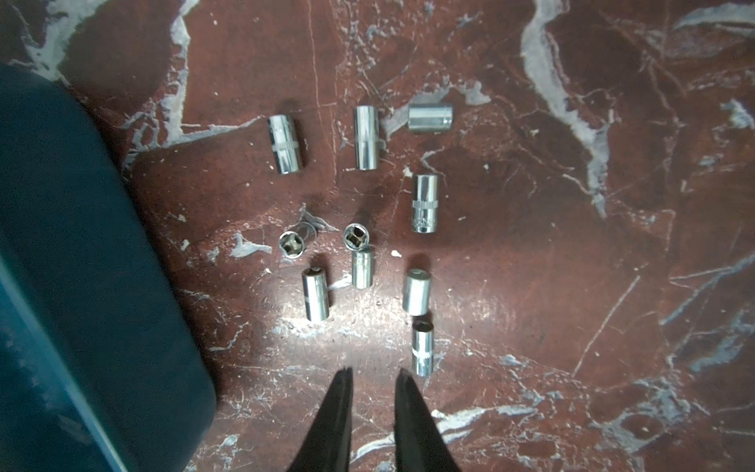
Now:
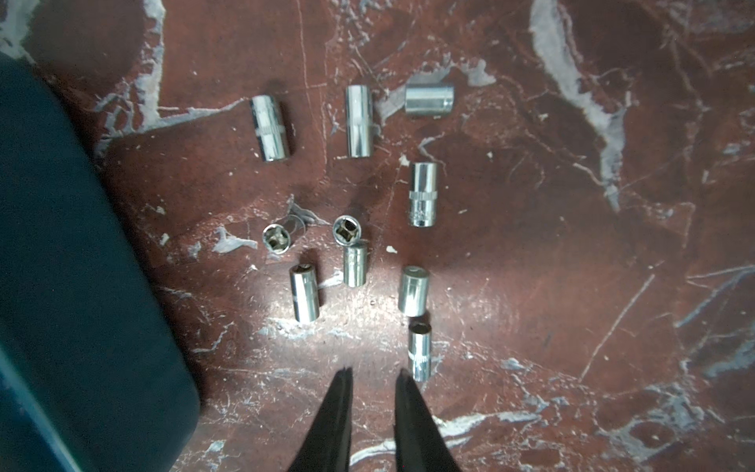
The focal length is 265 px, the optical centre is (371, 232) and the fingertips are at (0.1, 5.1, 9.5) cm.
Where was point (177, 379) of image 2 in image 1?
[195, 376]
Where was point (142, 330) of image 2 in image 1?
[163, 331]
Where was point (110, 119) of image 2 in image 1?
[137, 135]
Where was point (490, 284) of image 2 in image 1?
[487, 286]
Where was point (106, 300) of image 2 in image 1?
[136, 302]
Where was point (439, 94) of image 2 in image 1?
[439, 113]
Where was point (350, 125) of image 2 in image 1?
[358, 141]
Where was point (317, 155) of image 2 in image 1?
[327, 168]
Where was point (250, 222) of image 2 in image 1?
[265, 228]
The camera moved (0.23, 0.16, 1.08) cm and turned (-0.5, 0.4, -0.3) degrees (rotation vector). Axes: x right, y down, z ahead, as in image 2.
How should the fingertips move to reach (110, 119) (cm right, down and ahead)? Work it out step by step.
Match in image 1: (137, 135)
Lens distortion: small
Corrected for the turn = (137, 135) rotated by (0.5, -0.4, 0.3) degrees = (133, 131)
Shift in x = 133 - 110 = 23 px
Pixels from centre = 133 - 371 = -238 px
Depth = (focal length × move right - pixels from centre × move ahead) / shift = (265 × 0.23 - (-238) × 1.08) / 23 = (60.95 - (-257.04)) / 23 = 317.99 / 23 = 13.8 cm
Right of the camera ≈ -13.6 cm
Down from the camera ≈ -5.5 cm
From the fingertips = (right, down, depth) - fingertips = (-13.6, -5.5, 13.8) - (0.1, 5.1, 9.5) = (-13.7, -10.6, 4.3) cm
Between the fingers? no
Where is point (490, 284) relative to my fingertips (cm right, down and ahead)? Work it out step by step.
Match in image 1: (487, 286)
Lens distortion: small
Corrected for the turn = (487, 286) rotated by (0.5, -0.4, 0.3) degrees = (484, 284)
Shift in x = 484 - 490 = -6 px, too small to triangulate
Depth by eye ≈ 13.1 cm
Right of the camera ≈ 5.9 cm
Down from the camera ≈ 2.4 cm
From the fingertips = (right, down, depth) - fingertips = (5.9, 2.4, 13.1) - (0.1, 5.1, 9.5) = (5.8, -2.7, 3.6) cm
Between the fingers? no
